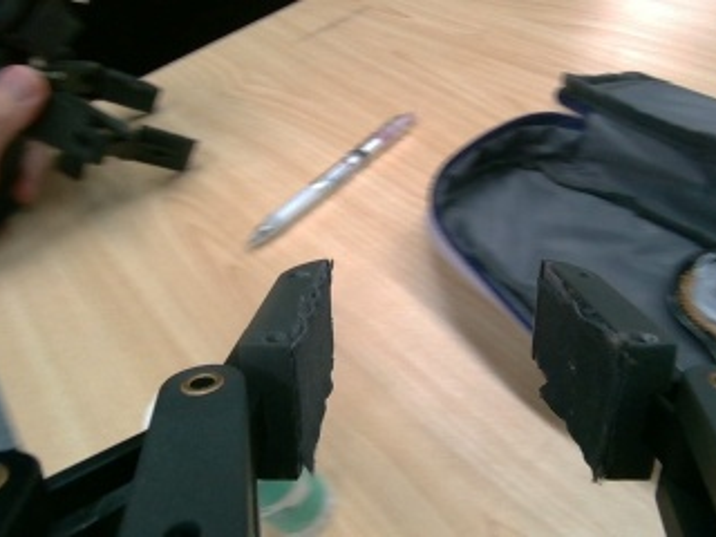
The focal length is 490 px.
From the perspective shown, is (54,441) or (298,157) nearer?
(54,441)

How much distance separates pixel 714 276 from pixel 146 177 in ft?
1.137

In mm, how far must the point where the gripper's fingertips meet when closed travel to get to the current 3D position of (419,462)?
111

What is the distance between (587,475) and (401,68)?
0.324 meters

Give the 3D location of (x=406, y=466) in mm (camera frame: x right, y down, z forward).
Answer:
(20, 80, 195)

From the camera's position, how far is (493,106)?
0.338m

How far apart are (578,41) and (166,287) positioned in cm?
35.3

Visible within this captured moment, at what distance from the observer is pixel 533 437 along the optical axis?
192 millimetres

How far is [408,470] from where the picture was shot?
194 mm

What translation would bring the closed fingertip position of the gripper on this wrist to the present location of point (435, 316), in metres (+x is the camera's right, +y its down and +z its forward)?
(0.021, 0.017, 0.126)

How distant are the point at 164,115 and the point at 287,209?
18.5 cm

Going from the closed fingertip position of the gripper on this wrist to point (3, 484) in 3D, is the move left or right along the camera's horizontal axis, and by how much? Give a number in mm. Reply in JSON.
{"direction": "left", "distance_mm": 56}

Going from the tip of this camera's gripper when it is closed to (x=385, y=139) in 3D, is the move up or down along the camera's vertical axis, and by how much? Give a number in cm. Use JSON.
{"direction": "up", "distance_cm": 9.2}

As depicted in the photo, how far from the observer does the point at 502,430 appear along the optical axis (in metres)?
0.197

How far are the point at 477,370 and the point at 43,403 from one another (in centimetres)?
21.0

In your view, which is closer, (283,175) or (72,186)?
(283,175)

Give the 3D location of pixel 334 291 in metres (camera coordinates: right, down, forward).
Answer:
(-0.012, 0.012, 0.258)

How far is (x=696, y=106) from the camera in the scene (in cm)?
26.2

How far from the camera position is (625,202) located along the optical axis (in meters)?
0.247

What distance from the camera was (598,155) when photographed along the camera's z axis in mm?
259

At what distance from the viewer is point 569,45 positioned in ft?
1.217

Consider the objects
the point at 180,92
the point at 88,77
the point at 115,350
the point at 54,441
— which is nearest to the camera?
the point at 54,441

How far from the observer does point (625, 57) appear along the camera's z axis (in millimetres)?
348

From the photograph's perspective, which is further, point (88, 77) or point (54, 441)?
point (88, 77)

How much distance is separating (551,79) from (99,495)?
37.3cm

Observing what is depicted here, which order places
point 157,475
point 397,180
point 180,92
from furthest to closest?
point 180,92 → point 397,180 → point 157,475

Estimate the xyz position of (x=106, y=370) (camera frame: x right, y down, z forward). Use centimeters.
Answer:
(-12.6, 5.1, 25.3)
